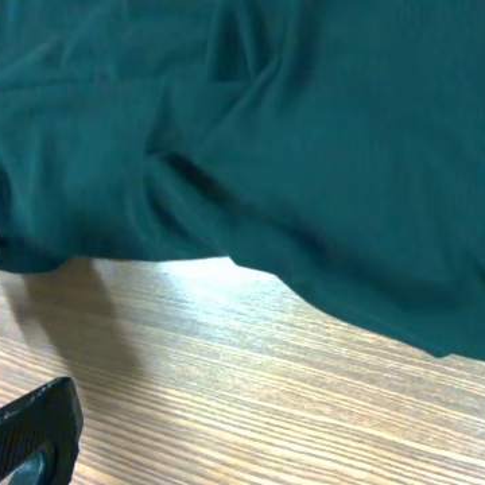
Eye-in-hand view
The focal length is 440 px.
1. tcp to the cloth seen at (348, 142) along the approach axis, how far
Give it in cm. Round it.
Approximately 21 cm.
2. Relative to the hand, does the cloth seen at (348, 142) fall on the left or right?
Right.
